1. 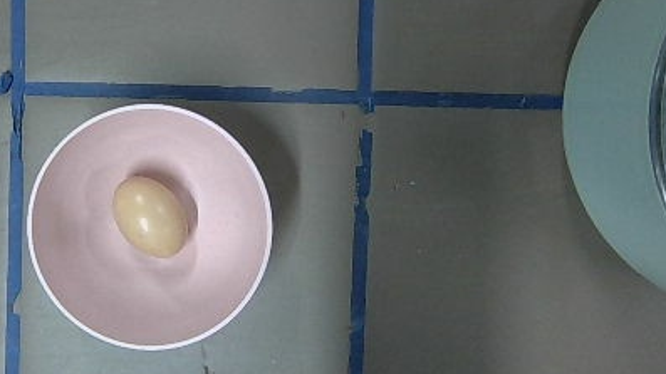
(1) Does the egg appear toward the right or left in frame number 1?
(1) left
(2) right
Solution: (1) left
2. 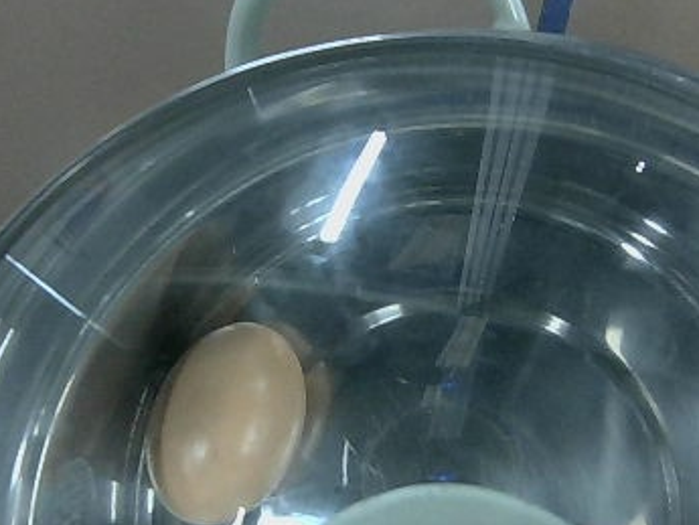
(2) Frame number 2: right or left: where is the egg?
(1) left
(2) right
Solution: (1) left
